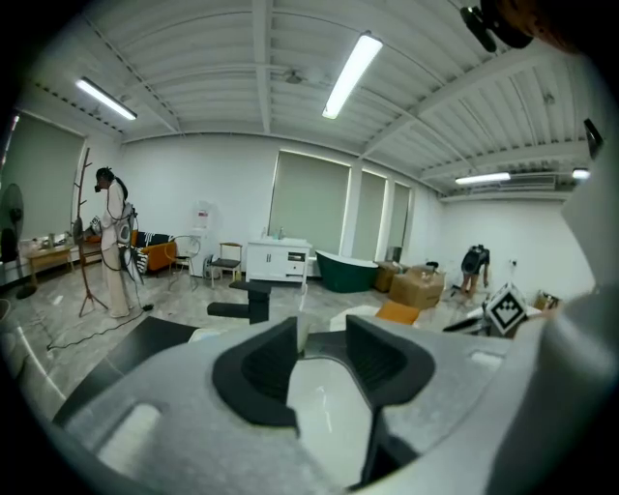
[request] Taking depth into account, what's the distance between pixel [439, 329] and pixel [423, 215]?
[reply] 2.95 meters.
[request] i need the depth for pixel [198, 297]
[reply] 1.55 meters.
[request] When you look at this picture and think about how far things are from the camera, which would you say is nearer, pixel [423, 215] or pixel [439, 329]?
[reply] Pixel [439, 329].
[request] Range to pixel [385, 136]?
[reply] 1.87 meters.
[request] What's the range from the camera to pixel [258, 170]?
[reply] 2.42 meters.
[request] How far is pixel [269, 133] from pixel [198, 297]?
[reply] 2.79 meters.
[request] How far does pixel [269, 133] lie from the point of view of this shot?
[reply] 2.13 meters.
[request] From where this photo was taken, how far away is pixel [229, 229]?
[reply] 2.40 meters.
